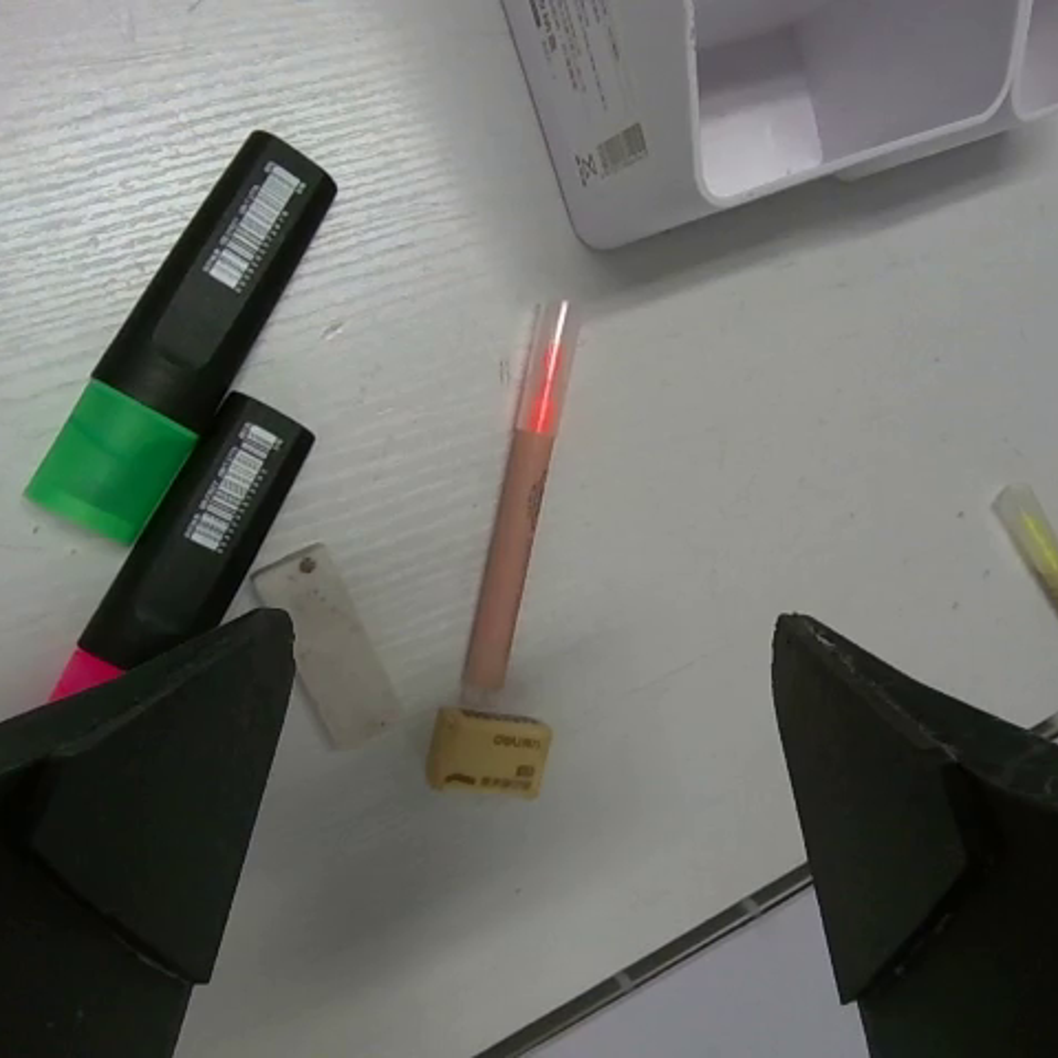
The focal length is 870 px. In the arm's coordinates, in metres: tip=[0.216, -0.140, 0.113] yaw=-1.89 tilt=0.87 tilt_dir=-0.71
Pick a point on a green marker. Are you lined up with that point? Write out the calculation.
Green marker: pixel (179, 331)
Spot straight below the gripper: (390, 564)
Offset right in the picture ~ -0.052 m
Offset up in the picture ~ 0.060 m
Picture right, in the arm's axes = (cos(yaw), sin(yaw)) = (cos(-1.89), sin(-1.89)) = (-0.314, -0.949)
Picture up, in the arm's axes = (-sin(yaw), cos(yaw)) = (0.949, -0.314)
Move = offset right * picture right + offset up * picture up = -0.052 * (-0.314, -0.949) + 0.060 * (0.949, -0.314) = (0.073, 0.031) m
Target = tip + move = (0.216, -0.140) + (0.073, 0.031) = (0.289, -0.109) m
Length of the move = sqrt(0.073**2 + 0.031**2) = 0.079 m
Lined up (within 0.02 m)? 0.079 >= 0.02, so no
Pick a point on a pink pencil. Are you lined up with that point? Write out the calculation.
Pink pencil: pixel (521, 497)
Spot straight below the gripper: (390, 564)
Offset right in the picture ~ 0.036 m
Offset up in the picture ~ 0.018 m
Picture right, in the arm's axes = (cos(yaw), sin(yaw)) = (cos(-1.89), sin(-1.89)) = (-0.314, -0.949)
Picture up, in the arm's axes = (-sin(yaw), cos(yaw)) = (0.949, -0.314)
Move = offset right * picture right + offset up * picture up = 0.036 * (-0.314, -0.949) + 0.018 * (0.949, -0.314) = (0.006, -0.040) m
Target = tip + move = (0.216, -0.140) + (0.006, -0.040) = (0.222, -0.180) m
Length of the move = sqrt(0.006**2 + (-0.040)**2) = 0.040 m
Lined up (within 0.02 m)? 0.040 >= 0.02, so no
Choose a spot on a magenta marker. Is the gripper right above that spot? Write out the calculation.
Magenta marker: pixel (179, 541)
Spot straight below the gripper: (390, 564)
Offset right in the picture ~ -0.054 m
Offset up in the picture ~ 0.011 m
Picture right, in the arm's axes = (cos(yaw), sin(yaw)) = (cos(-1.89), sin(-1.89)) = (-0.314, -0.949)
Picture up, in the arm's axes = (-sin(yaw), cos(yaw)) = (0.949, -0.314)
Move = offset right * picture right + offset up * picture up = -0.054 * (-0.314, -0.949) + 0.011 * (0.949, -0.314) = (0.027, 0.048) m
Target = tip + move = (0.216, -0.140) + (0.027, 0.048) = (0.243, -0.092) m
Length of the move = sqrt(0.027**2 + 0.048**2) = 0.055 m
Lined up (within 0.02 m)? 0.055 >= 0.02, so no
